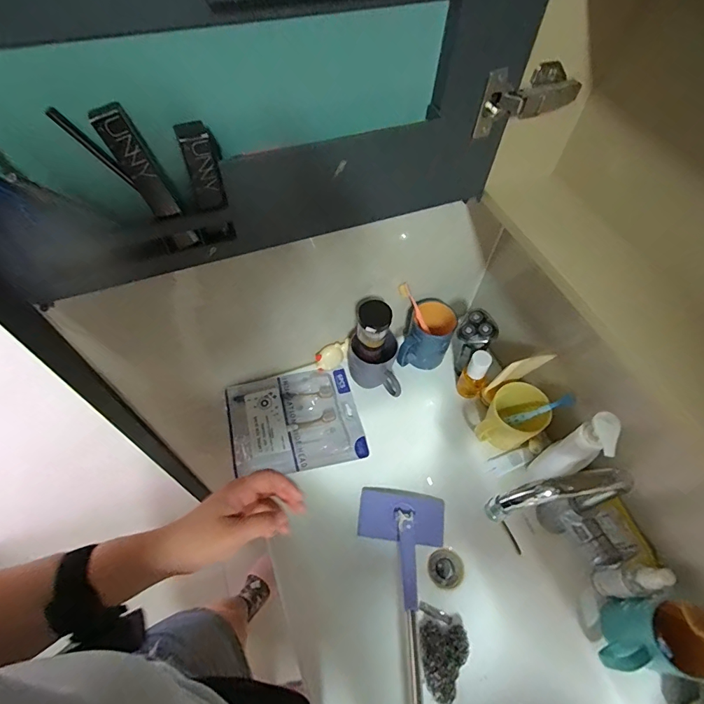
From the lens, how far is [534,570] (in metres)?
0.661

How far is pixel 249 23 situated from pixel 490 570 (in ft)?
2.607

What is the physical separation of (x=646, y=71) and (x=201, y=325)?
0.644 meters

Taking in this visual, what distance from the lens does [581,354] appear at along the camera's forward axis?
2.198 ft

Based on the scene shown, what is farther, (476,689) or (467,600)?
(467,600)

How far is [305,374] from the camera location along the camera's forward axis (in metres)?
0.772

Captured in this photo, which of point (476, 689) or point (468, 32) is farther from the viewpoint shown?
point (476, 689)

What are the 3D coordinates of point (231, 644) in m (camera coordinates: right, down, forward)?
(-0.200, 0.487, 0.685)

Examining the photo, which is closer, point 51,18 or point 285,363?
point 51,18

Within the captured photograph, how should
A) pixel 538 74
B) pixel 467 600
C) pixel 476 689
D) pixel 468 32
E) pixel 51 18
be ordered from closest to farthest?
pixel 51 18
pixel 468 32
pixel 538 74
pixel 476 689
pixel 467 600

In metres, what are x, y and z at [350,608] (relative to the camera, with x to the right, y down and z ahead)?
(-0.003, 0.412, 0.660)

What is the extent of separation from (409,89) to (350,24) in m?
0.085

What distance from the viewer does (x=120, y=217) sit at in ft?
1.116

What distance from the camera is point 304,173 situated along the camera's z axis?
36.6 cm

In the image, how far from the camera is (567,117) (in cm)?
46.9

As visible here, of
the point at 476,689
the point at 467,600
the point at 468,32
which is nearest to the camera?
the point at 468,32

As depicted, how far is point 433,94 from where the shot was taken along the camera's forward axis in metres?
0.386

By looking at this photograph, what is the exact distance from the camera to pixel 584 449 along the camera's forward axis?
0.546 meters

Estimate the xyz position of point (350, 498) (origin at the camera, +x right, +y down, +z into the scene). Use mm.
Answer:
(-2, 275, 771)

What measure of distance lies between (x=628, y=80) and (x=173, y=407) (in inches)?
29.59

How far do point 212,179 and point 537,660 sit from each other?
749mm

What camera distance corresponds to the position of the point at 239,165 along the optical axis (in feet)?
1.104

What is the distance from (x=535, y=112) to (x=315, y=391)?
1.728 ft
